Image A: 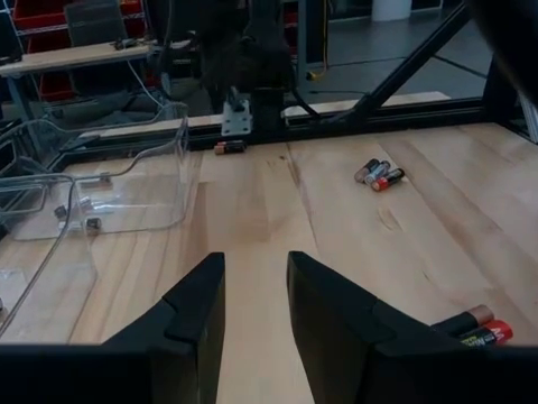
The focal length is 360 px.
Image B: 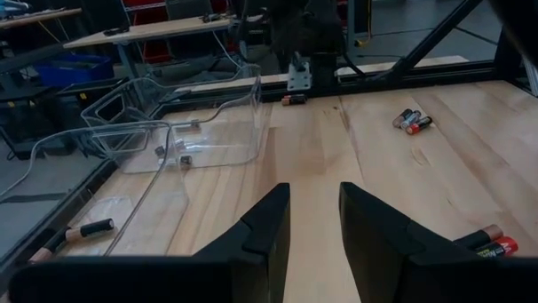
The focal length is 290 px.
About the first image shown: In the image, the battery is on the right.
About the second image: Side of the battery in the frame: right.
